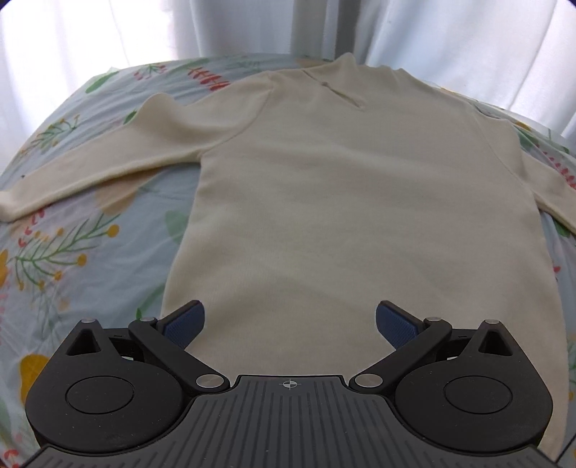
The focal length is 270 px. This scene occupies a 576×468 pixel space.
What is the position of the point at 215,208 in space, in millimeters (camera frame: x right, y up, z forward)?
(-61, 25, 219)

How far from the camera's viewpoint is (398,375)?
0.205 ft

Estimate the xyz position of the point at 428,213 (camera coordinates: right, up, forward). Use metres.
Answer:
(0.126, 0.023, 0.221)

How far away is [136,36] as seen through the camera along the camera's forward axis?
39.0 centimetres

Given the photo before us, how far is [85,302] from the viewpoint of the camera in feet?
0.589

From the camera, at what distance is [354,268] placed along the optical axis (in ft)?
0.637

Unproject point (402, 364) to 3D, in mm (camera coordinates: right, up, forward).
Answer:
(33, -36, 67)

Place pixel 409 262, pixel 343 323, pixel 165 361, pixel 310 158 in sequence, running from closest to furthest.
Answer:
pixel 165 361 → pixel 343 323 → pixel 409 262 → pixel 310 158

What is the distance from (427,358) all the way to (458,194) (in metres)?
0.223

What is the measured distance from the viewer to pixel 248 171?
241mm

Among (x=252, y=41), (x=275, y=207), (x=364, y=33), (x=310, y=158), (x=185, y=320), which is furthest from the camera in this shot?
(x=252, y=41)

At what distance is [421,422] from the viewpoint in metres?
0.043

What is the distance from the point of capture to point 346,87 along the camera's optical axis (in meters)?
0.325

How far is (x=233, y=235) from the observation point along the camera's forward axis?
0.206m

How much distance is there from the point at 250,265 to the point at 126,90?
16.26 inches

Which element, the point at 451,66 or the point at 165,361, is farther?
the point at 451,66

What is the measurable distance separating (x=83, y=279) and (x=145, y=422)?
213 mm

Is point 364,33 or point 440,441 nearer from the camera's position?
point 440,441

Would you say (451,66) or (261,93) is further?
(451,66)

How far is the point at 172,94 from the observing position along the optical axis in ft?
1.100

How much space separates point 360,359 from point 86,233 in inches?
10.56

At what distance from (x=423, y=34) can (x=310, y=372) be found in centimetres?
53.7

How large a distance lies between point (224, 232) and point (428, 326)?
16.0cm
